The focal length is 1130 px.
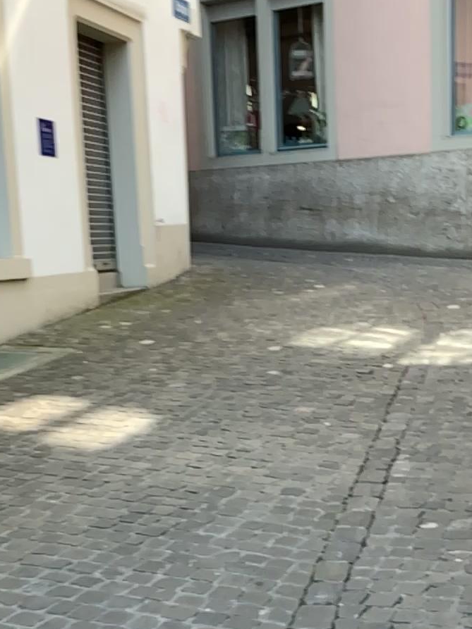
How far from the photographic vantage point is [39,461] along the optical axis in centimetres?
502

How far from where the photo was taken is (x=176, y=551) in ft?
12.9

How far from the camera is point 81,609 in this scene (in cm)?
345

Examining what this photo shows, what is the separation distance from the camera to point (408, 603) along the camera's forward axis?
11.0 ft
